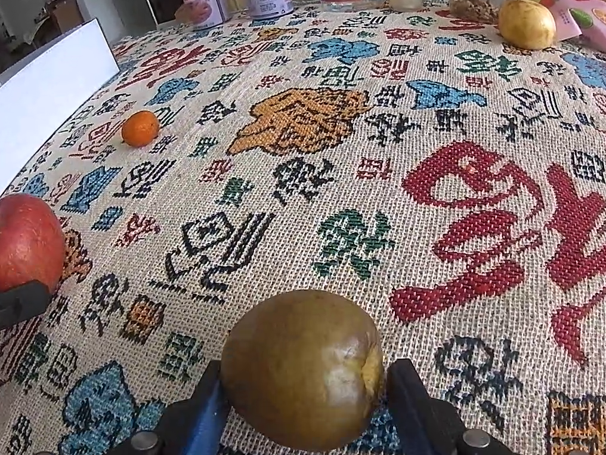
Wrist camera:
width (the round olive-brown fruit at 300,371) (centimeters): 4.7
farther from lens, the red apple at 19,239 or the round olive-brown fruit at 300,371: red apple
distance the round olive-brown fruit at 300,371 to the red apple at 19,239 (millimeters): 170
